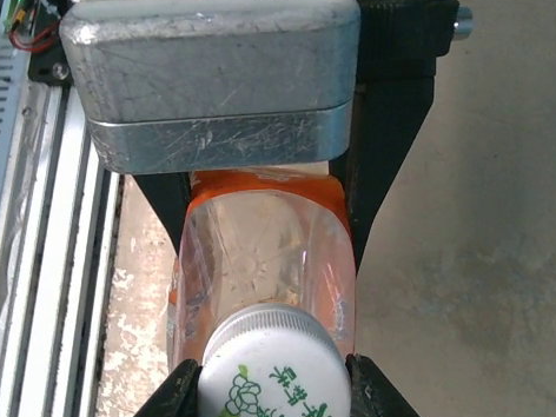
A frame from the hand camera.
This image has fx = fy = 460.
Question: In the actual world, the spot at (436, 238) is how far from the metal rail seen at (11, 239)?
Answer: about 36.3 cm

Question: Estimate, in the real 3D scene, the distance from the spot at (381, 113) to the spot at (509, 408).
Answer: about 30.4 cm

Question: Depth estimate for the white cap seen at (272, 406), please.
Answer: about 8.3 cm

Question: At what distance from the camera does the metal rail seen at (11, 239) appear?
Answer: about 40.0 cm

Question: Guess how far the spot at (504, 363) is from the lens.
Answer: about 34.3 cm

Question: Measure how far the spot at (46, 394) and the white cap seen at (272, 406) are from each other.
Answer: about 36.1 cm

